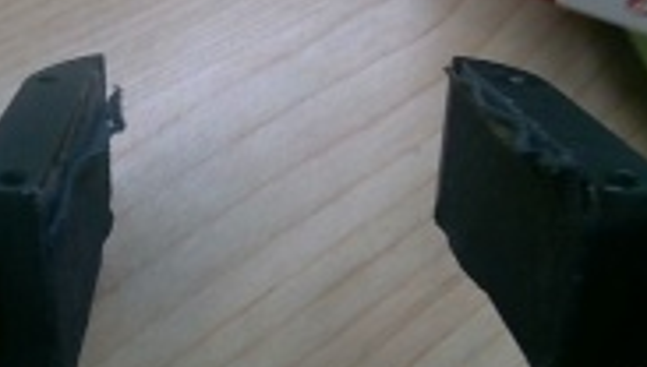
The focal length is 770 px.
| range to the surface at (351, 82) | 5.6 inches |
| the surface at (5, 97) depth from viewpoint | 4.8 inches |
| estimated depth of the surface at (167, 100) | 5.1 inches |
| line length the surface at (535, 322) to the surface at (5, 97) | 3.5 inches |
